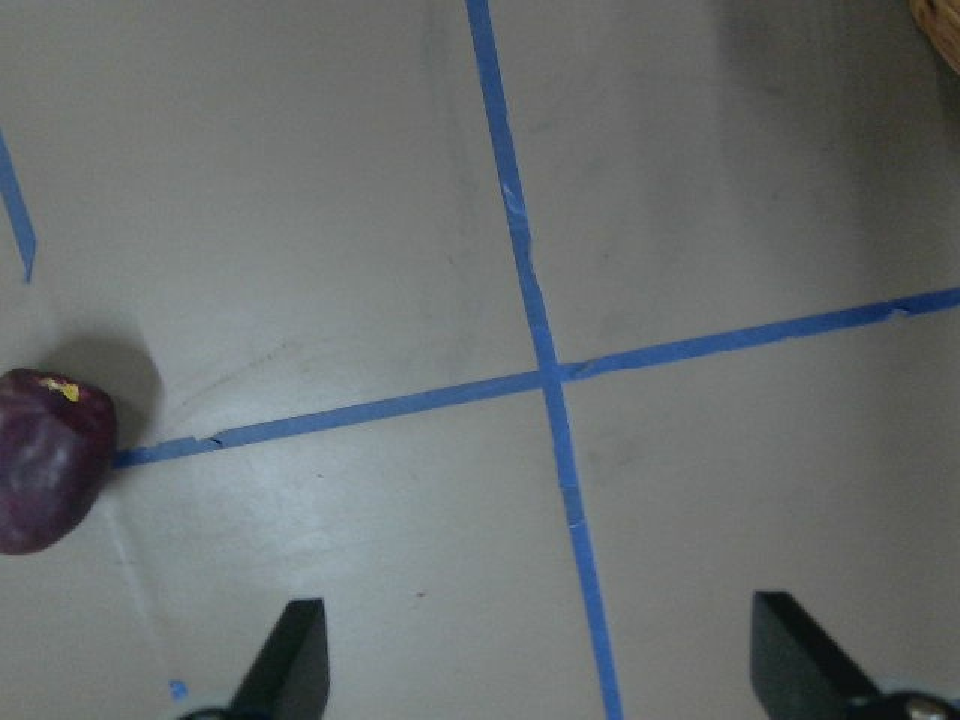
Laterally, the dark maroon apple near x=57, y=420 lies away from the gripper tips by 21 centimetres left.
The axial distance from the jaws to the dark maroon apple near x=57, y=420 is 16 centimetres.
